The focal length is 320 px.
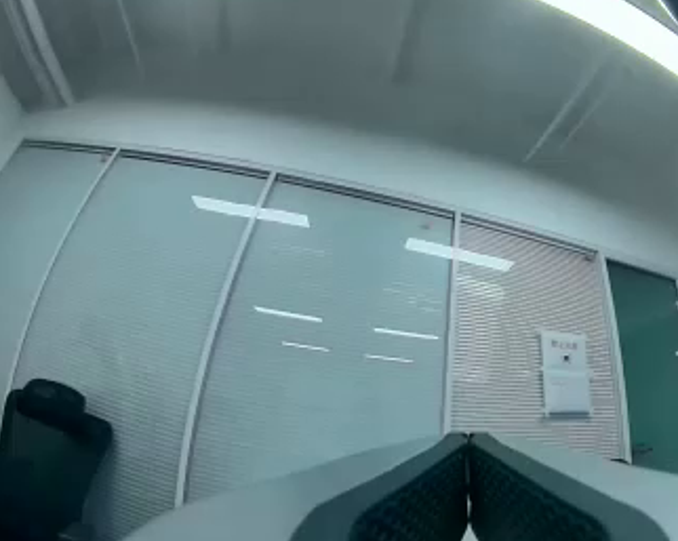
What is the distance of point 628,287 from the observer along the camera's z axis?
1604 mm

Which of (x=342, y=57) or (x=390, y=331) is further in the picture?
(x=342, y=57)

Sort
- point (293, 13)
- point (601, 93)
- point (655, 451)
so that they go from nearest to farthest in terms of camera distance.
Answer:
point (655, 451) → point (601, 93) → point (293, 13)

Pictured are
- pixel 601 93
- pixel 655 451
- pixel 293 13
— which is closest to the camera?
pixel 655 451

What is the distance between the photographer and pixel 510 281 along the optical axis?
1.635m

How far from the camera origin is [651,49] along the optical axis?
0.929m

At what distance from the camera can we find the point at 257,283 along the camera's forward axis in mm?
1661

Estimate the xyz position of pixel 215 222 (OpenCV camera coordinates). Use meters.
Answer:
(-0.673, -0.258, 1.817)

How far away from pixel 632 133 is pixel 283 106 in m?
2.924

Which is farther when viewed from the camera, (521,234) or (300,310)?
(521,234)

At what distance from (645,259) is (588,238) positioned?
60.4 cm

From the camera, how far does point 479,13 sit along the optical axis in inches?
71.94

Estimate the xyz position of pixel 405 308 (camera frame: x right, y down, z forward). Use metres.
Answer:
(0.324, 0.191, 1.580)

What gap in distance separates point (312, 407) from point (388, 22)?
260.2 centimetres

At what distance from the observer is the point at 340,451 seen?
130.4cm

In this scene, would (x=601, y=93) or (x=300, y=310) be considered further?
(x=601, y=93)

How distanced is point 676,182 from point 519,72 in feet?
6.617

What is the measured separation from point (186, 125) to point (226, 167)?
55.3 centimetres

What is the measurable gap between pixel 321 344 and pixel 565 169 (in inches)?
89.22

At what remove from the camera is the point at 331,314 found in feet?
5.175

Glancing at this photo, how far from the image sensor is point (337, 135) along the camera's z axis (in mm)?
2114

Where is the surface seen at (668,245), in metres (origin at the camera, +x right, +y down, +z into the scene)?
(2.758, -0.271, 1.744)

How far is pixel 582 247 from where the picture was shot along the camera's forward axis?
169.7cm
